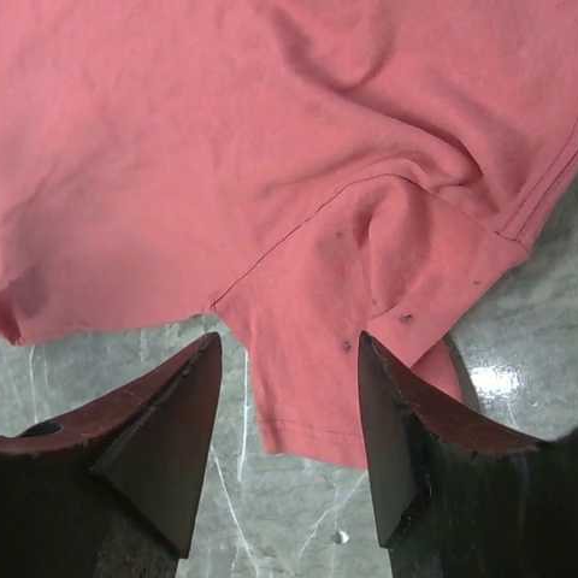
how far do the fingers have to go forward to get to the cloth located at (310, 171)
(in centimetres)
~13.1 centimetres
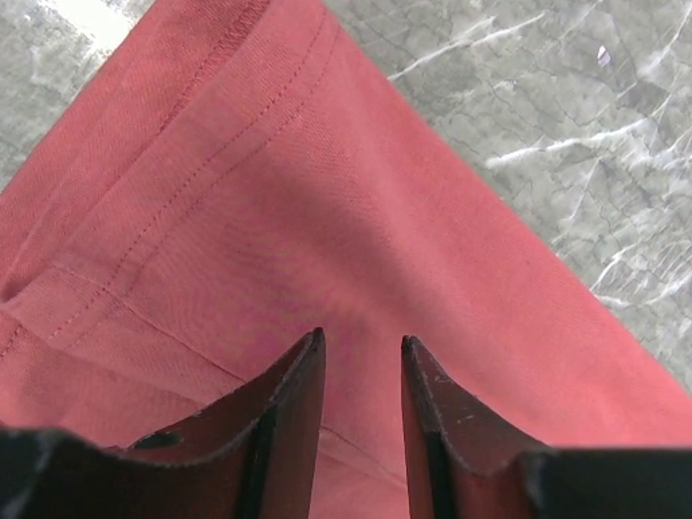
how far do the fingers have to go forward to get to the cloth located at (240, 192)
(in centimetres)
~3.2 centimetres
